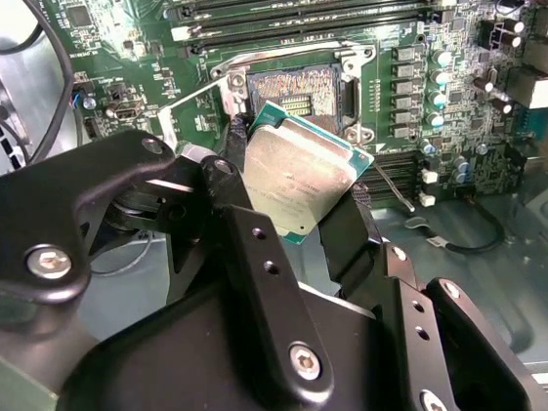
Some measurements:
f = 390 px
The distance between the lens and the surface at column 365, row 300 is 10.9 centimetres.
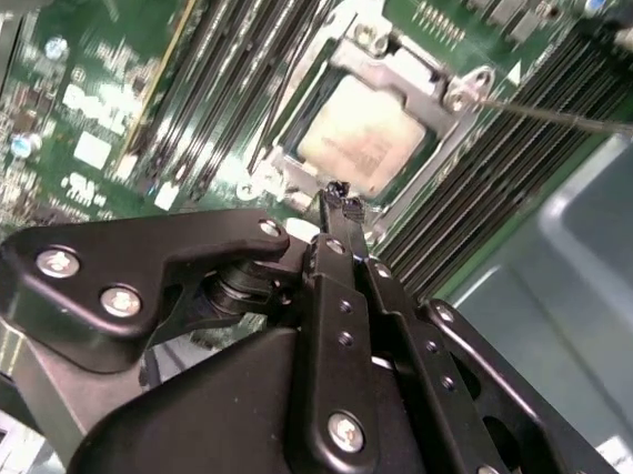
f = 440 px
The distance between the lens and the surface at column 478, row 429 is 7.8 centimetres.
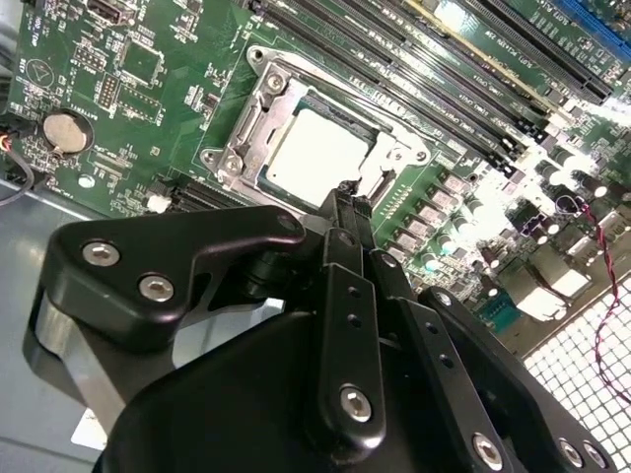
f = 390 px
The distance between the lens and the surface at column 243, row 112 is 18.5 centimetres.
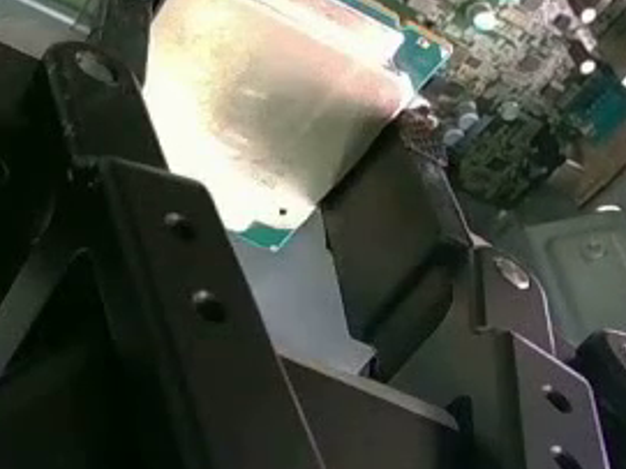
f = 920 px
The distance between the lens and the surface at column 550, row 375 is 10.3 centimetres.
